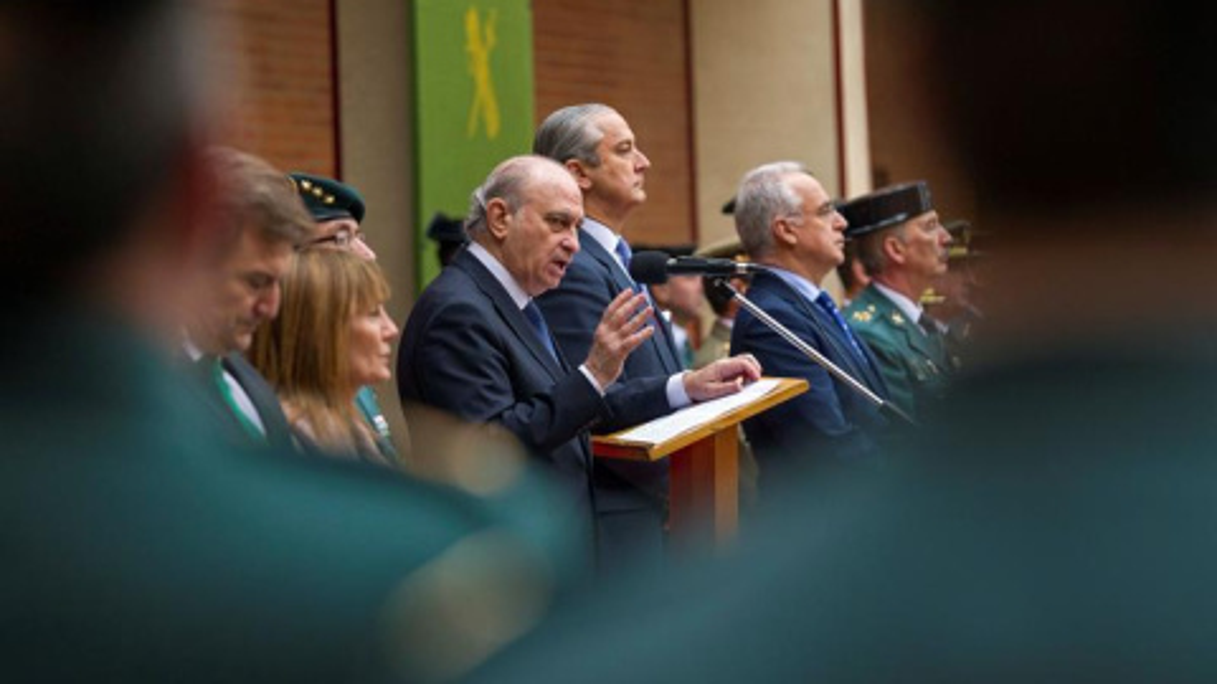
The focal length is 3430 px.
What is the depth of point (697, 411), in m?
5.414
